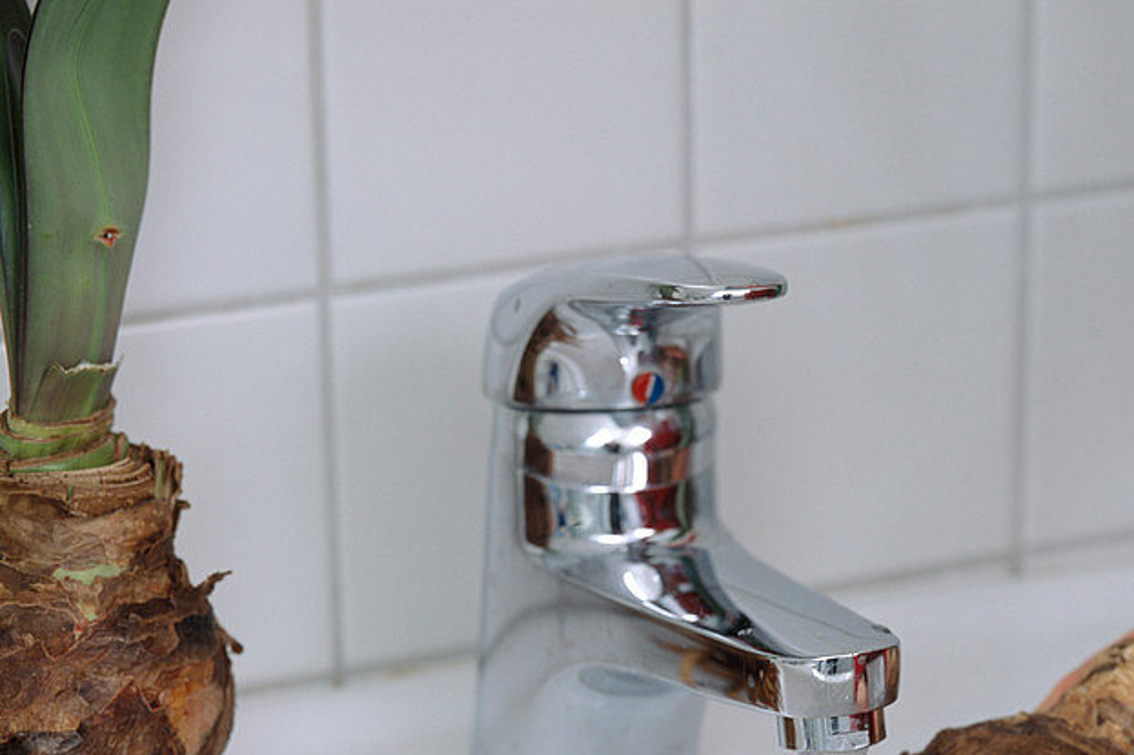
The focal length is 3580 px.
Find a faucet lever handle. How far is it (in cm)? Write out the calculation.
Position in the image: (617, 333)
Endpoints: (485, 364), (781, 290)
Apparent size = sqrt((781 - 485)**2 + (364 - 290)**2) = 305 px
Real size ~ 7.5 cm
Distance = focal length * real size / apparent size = 3580 * 7.5 / 305 = 88.0 cm
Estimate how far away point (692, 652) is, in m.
0.884
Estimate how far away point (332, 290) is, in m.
0.965
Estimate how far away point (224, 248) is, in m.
0.947
